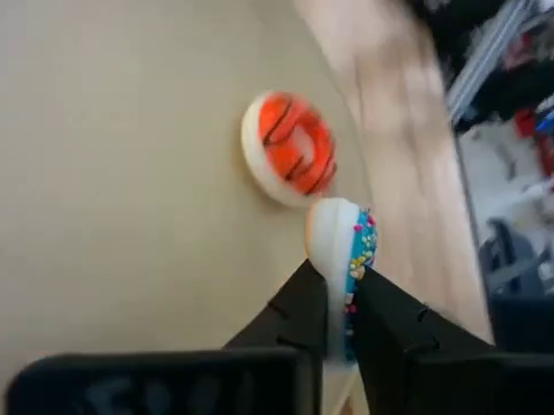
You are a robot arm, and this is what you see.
Q: Please compute the straight-line distance between the spot at pixel [126, 379] and the spot at pixel [376, 325]. In cm, please. Spell it out.
A: five centimetres
Q: closest to cam between the spot at pixel [376, 325] and the spot at pixel [459, 394]?
A: the spot at pixel [459, 394]
Q: From where this photo was taken, how far away is the spot at pixel [126, 379], in cm? Spell it out.
A: four centimetres
Q: What's the depth to the spot at pixel [379, 356], in cm? Spell it out.
A: seven centimetres
Q: what depth is the spot at pixel [396, 322] at
In cm, please. Spell it out.
A: seven centimetres
Q: Say whether the spot at pixel [373, 360] is located less than 17 centimetres from the camera that shot this. Reply YES or NO.
A: YES
Q: I'd like the distance from the camera to the spot at pixel [423, 319]. In cm, please. Spell it out.
A: seven centimetres
